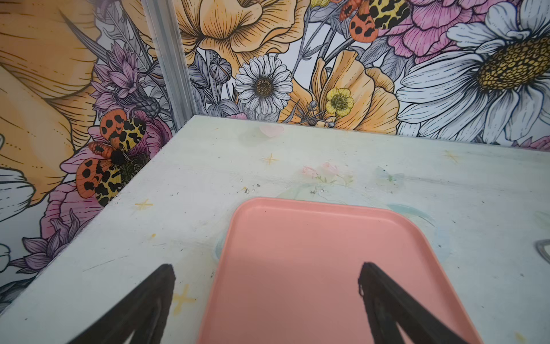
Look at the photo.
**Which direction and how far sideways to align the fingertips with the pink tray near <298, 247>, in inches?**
right: 1.4 in

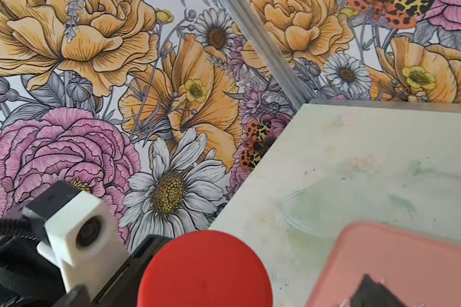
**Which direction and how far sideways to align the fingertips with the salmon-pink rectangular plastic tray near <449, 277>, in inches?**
right: 10.9 in

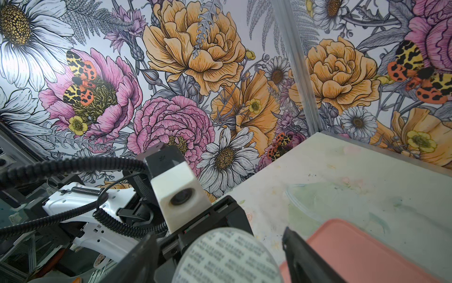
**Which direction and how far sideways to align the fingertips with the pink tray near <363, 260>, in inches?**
right: 12.0 in

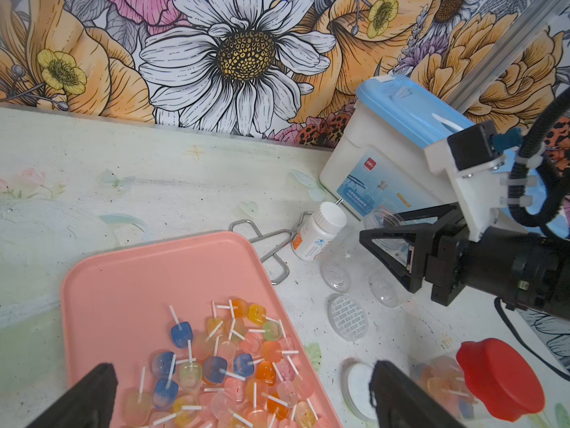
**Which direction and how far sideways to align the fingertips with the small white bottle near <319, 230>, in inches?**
right: 3.9 in

